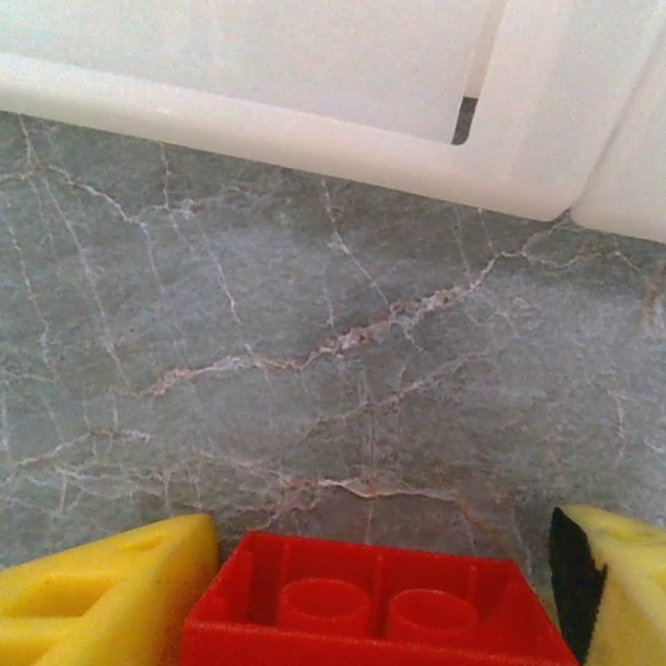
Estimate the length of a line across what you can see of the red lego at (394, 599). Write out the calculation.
Physical span ≈ 4.7 cm
Edges: (200, 599), (537, 599)
Apparent span = 537 - 200 = 337 px
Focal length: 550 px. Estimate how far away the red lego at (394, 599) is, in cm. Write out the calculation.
Distance from the camera = focal length × physical span / apparent span = 550 × 4.7 / 337 = 7.7 cm
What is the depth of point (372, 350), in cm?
9.6
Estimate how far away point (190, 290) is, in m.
0.10
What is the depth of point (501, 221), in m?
0.10
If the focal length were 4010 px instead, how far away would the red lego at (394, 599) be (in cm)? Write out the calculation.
Distance from the camera = focal length × physical span / apparent span = 4010 × 4.7 / 337 = 55.9 cm
